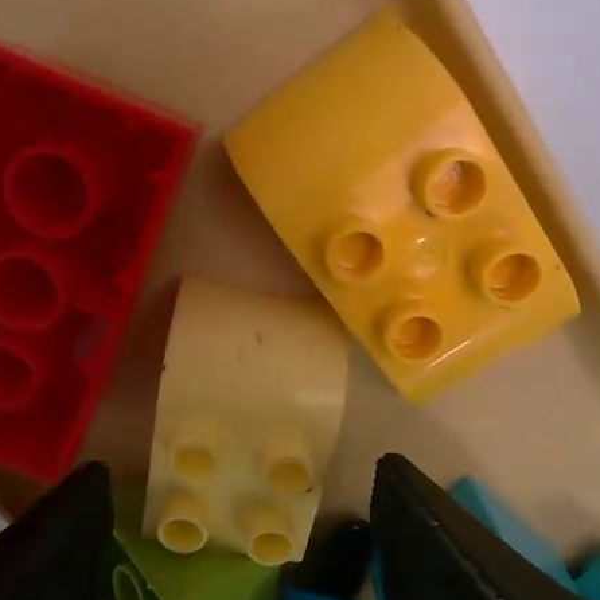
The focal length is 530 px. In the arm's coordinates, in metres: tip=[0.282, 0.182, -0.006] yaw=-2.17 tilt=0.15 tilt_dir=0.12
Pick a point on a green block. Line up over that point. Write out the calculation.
Green block: at (205, 581)
Where the gripper would land: (245, 481)
Error right in the image ≈ -0.008 m
Error up in the image ≈ -0.021 m
Image right, in the arm's axes = (cos(yaw), sin(yaw)) = (cos(-2.17), sin(-2.17)) = (-0.564, -0.826)
Image up, in the arm's axes = (-sin(yaw), cos(yaw)) = (0.826, -0.564)
Move = error right × image right + error up × image up = -0.008 × (-0.564, -0.826) + (-0.021) × (0.826, -0.564) = (-0.013, 0.018) m
Target = tip + move = (0.282, 0.182) + (-0.013, 0.018) = (0.269, 0.200) m
Length of the move = √((-0.013)² + 0.018²) = 0.022 m
Already lined up (within 0.02 m)? 0.022 ≥ 0.02, so no
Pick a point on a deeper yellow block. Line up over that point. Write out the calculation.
Deeper yellow block: at (405, 198)
Where the gripper would land: (245, 481)
Error right in the image ≈ 0.024 m
Error up in the image ≈ 0.052 m
Image right, in the arm's axes = (cos(yaw), sin(yaw)) = (cos(-2.17), sin(-2.17)) = (-0.564, -0.826)
Image up, in the arm's axes = (-sin(yaw), cos(yaw)) = (0.826, -0.564)
Move = error right × image right + error up × image up = 0.024 × (-0.564, -0.826) + 0.052 × (0.826, -0.564) = (0.029, -0.049) m
Target = tip + move = (0.282, 0.182) + (0.029, -0.049) = (0.311, 0.133) m
Length of the move = √(0.029² + (-0.049)²) = 0.057 m
Already lined up (within 0.02 m)? 0.057 ≥ 0.02, so no
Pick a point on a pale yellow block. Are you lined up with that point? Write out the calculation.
Pale yellow block: at (250, 353)
Where the gripper would land: (245, 481)
Error right in the image ≈ 0.001 m
Error up in the image ≈ 0.025 m
Image right, in the arm's axes = (cos(yaw), sin(yaw)) = (cos(-2.17), sin(-2.17)) = (-0.564, -0.826)
Image up, in the arm's axes = (-sin(yaw), cos(yaw)) = (0.826, -0.564)
Move = error right × image right + error up × image up = 0.001 × (-0.564, -0.826) + 0.025 × (0.826, -0.564) = (0.020, -0.015) m
Target = tip + move = (0.282, 0.182) + (0.020, -0.015) = (0.302, 0.167) m
Length of the move = √(0.020² + (-0.015)²) = 0.025 m
Lined up (within 0.02 m)? 0.025 ≥ 0.02, so no
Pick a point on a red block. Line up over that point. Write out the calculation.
Red block: at (116, 158)
Where the gripper would land: (245, 481)
Error right in the image ≈ -0.019 m
Error up in the image ≈ 0.057 m
Image right, in the arm's axes = (cos(yaw), sin(yaw)) = (cos(-2.17), sin(-2.17)) = (-0.564, -0.826)
Image up, in the arm's axes = (-sin(yaw), cos(yaw)) = (0.826, -0.564)
Move = error right × image right + error up × image up = -0.019 × (-0.564, -0.826) + 0.057 × (0.826, -0.564) = (0.058, -0.016) m
Target = tip + move = (0.282, 0.182) + (0.058, -0.016) = (0.340, 0.166) m
Length of the move = √(0.058² + (-0.016)²) = 0.060 m
Already lined up (within 0.02 m)? 0.060 ≥ 0.02, so no
